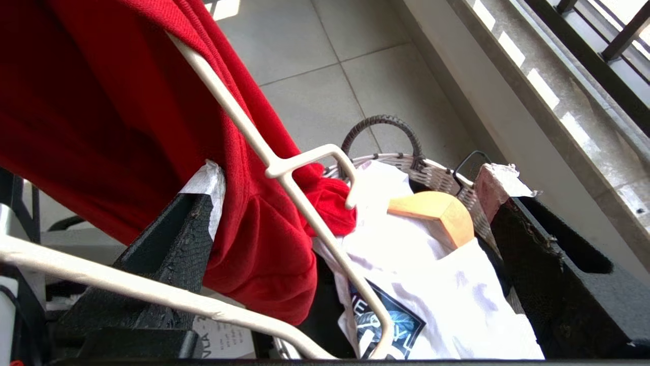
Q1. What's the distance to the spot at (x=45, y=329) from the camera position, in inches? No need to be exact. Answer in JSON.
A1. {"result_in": 15}

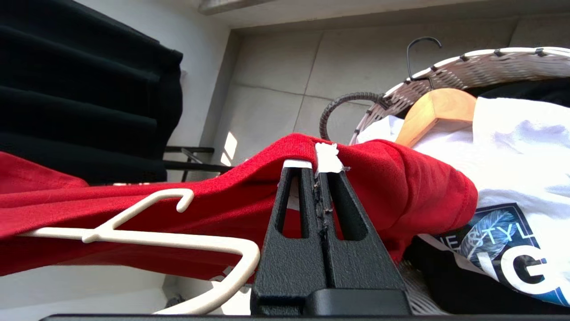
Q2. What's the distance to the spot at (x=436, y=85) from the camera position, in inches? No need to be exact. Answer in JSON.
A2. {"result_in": 17}

